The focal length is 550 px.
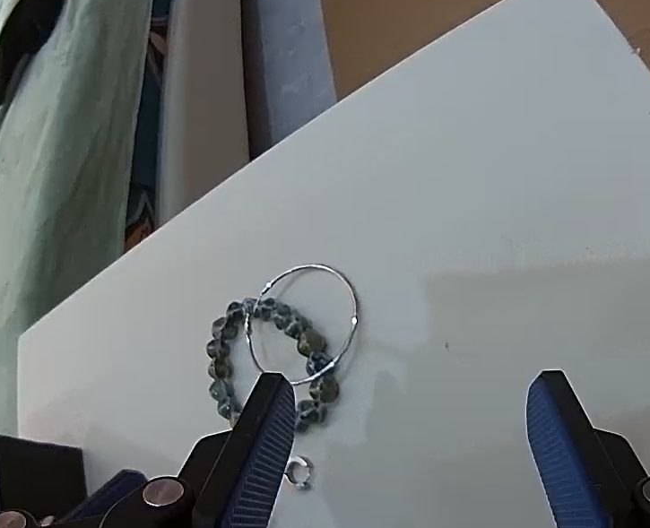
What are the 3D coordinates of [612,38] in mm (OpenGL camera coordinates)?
(102, 82, -168)

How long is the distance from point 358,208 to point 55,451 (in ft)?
0.729

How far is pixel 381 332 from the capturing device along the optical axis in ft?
0.644

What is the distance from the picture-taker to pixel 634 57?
16.0 cm

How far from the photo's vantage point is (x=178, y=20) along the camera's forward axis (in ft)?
2.616

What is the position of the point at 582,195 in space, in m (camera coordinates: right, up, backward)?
(0.082, 0.022, -0.162)

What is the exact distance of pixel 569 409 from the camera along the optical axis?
96 millimetres

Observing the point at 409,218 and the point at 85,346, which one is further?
the point at 85,346

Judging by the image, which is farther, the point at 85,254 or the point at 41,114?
the point at 41,114

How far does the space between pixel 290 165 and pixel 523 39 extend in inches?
4.59

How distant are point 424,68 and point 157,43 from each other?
0.660 m

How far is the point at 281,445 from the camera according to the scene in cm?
11.2

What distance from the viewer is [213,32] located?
2.868 ft

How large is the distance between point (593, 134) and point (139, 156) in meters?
0.574

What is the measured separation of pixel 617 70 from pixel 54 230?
1.532 ft

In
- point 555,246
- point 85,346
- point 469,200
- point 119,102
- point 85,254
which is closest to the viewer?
point 555,246

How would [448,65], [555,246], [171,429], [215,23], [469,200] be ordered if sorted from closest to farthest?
1. [555,246]
2. [469,200]
3. [448,65]
4. [171,429]
5. [215,23]

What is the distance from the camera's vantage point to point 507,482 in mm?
153

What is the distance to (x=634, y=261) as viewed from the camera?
0.146 m

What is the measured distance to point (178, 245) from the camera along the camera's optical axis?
0.285 metres

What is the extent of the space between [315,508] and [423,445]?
0.169 ft

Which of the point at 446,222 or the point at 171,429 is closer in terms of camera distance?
the point at 446,222

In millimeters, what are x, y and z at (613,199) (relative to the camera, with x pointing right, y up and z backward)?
(90, 20, -155)
